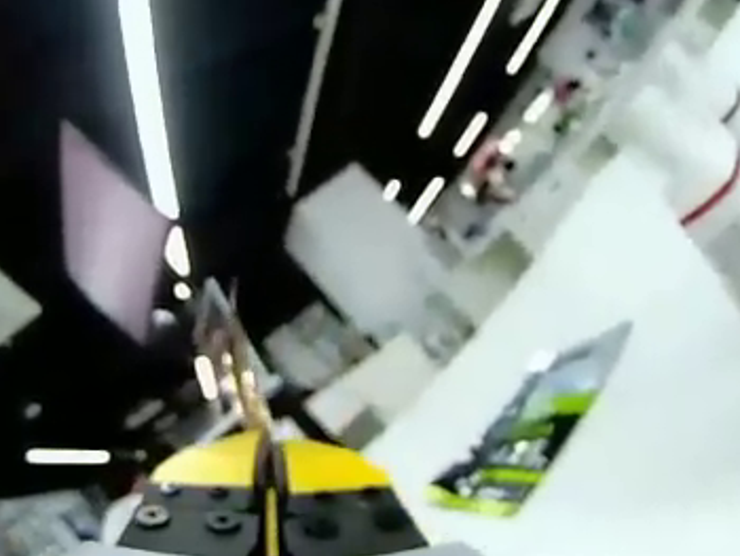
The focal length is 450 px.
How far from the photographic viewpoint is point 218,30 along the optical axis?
7.920 feet

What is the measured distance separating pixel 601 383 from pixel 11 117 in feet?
8.336

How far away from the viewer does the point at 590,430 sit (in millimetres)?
222

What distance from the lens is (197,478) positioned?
82 mm

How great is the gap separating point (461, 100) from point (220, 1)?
128.38 inches

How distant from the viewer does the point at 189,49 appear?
7.788 ft

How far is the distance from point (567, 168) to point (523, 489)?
8.511ft

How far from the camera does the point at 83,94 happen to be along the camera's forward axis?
75.04 inches

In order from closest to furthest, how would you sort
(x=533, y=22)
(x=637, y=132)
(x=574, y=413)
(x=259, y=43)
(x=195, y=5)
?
(x=637, y=132), (x=574, y=413), (x=195, y=5), (x=259, y=43), (x=533, y=22)

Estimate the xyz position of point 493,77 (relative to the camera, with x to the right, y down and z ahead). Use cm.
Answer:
(150.6, -222.6, 467.0)

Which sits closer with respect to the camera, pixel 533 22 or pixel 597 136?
pixel 597 136

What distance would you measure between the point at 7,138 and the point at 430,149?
13.945ft

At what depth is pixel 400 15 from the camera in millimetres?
3465

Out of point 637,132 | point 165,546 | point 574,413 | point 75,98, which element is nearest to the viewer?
point 165,546

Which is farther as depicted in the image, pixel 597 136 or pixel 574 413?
pixel 597 136

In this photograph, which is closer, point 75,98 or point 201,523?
point 201,523

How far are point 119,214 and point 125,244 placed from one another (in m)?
0.080

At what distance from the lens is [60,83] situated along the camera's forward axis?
1748 millimetres

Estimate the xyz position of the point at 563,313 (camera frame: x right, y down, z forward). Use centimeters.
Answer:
(20.3, 3.9, 43.9)

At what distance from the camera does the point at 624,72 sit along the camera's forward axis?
3.785m

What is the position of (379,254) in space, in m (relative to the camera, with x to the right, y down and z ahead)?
(0.098, -0.233, 4.562)

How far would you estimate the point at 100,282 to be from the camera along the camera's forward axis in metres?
1.073

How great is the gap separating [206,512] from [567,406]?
258 mm
